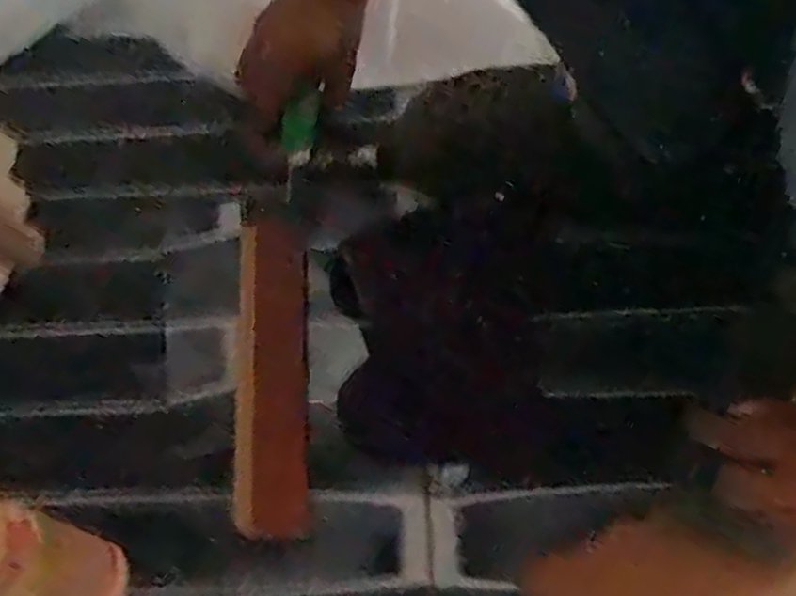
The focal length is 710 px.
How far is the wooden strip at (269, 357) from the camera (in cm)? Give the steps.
Edge pixels: (269, 217), (269, 537)
Actual size: about 24.6 cm
Size in the image = 537 - 217 = 320 px
Depth = focal length * actual size / size in the image = 710 * 24.6 / 320 = 54.6 cm
